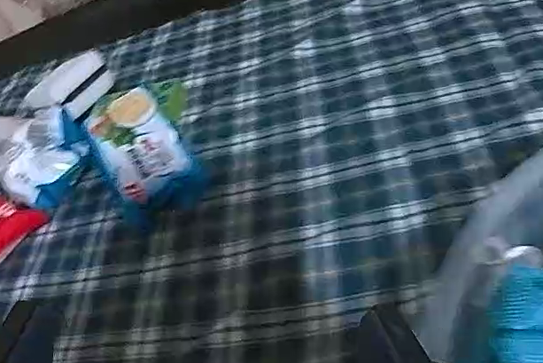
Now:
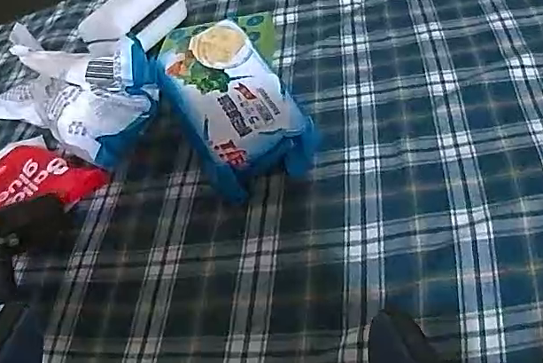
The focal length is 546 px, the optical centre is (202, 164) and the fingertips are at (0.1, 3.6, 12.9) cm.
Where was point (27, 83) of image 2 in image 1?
out of view
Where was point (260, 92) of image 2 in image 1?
[159, 144]
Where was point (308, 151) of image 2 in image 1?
[197, 188]
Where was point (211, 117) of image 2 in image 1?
[121, 166]
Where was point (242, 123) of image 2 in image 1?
[143, 169]
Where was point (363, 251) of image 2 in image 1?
[234, 261]
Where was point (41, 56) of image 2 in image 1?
out of view
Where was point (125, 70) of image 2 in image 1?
[57, 131]
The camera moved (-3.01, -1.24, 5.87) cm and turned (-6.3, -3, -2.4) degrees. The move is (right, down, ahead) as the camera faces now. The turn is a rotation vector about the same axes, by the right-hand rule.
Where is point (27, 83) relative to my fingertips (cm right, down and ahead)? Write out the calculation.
Same point in image 1: out of view, so can't triangulate
Depth by eye ≈ 27.6 cm
Right of the camera ≈ -9.3 cm
Down from the camera ≈ -4.2 cm
Offset = (right, down, depth) - fingertips = (-9.3, -4.2, 27.6) - (0.1, 3.6, 12.9) = (-9.4, -7.8, 14.7) cm
Would closing now pinch that exact spot? no
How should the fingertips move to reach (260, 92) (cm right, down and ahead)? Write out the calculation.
Same point in image 1: (159, 144)
Lens distortion: small
Corrected for the turn = (159, 144) rotated by (6.3, 3, 2.4) degrees = (190, 82)
Disparity in x = 190 - 260 = -70 px
Pixels from centre = 190 - 202 = -12 px
Depth = (focal length × move right - pixels from centre × move ahead) / disparity = (546 × (-3.01) - (-12) × 5.87) / (-70) = (-1643.46 - (-70.44)) / (-70) = -1573.02 / (-70) = 22.5 cm
Right of the camera = (x - centre x) × depth / focal length = (260 - 202) × 22.5 / 546 = 2.4 cm
Down from the camera = (y - centre y) × depth / focal length = (92 - 164) × 22.5 / 546 = -3.0 cm
Offset = (right, down, depth) - fingertips = (2.4, -3.0, 22.5) - (0.1, 3.6, 12.9) = (2.3, -6.6, 9.6) cm
Would closing now pinch that exact spot? no
